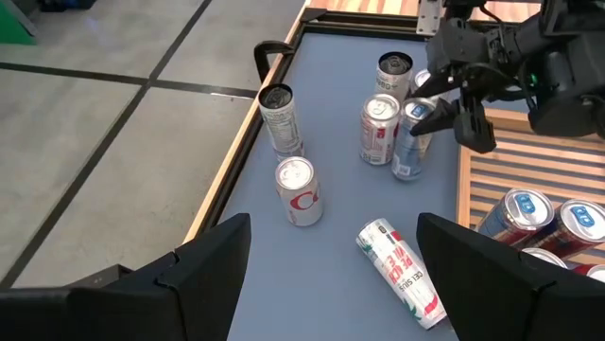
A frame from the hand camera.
From the camera's view, which of left or right makes the statement 'the white can at x=299, y=193 lies to the ___ of the silver lid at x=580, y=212' true?
=> Left
Cutting the print down the middle and keeping only the left piece, would you still have most of the silver lid?
=> No
Turn the photo upside down with a half-turn. Is the blue-tabbed can at x=417, y=107 then to the right or left of the white can at x=299, y=193?
=> Left
Measured horizontally, which side edge of the photo is a shorter distance from the blue-tabbed can at x=417, y=107: left or right?
=> Right
Scanning upward from the bottom edge of the image, which of the silver lid or the blue-tabbed can at x=417, y=107 do you hit last?
=> The blue-tabbed can
Suppose the picture is rotated 360 degrees. Which side of the gripper would the blue-topped can at x=522, y=213 then be on, left or right?
=> Right
